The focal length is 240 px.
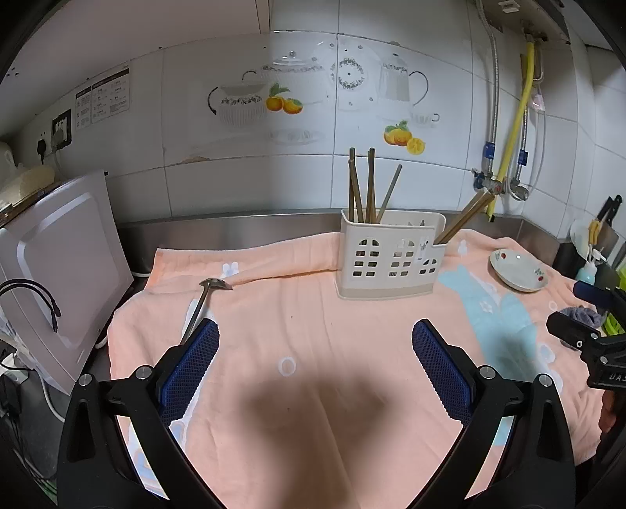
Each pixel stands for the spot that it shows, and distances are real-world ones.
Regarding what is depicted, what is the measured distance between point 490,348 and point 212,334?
40.8cm

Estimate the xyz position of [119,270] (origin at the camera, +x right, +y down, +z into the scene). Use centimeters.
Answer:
(-37.3, 3.3, 34.8)

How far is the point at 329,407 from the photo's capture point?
0.236 meters

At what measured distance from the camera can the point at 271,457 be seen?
0.176 m

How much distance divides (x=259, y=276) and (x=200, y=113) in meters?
0.326

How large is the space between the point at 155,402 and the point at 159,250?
457 millimetres

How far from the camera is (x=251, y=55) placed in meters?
0.306

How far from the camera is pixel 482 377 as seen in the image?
0.197 ft

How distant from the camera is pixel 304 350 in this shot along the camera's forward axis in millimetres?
311

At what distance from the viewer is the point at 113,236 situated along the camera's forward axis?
0.331 meters

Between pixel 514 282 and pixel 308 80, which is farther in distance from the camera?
pixel 514 282

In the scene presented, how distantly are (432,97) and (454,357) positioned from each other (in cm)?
51.7

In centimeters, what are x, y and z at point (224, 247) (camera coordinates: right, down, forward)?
(-17.8, -1.2, 45.5)

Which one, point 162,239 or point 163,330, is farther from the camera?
point 162,239

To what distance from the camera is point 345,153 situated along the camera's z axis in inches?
16.92

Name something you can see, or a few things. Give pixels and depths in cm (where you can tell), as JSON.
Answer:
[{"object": "cream utensil holder", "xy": [389, 258], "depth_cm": 37.6}, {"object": "metal spoon", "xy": [197, 311], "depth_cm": 32.7}, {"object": "small white dish", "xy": [518, 270], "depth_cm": 47.4}, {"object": "white appliance", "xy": [59, 274]}]

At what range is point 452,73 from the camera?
1.157ft

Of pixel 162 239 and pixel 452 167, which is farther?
pixel 452 167
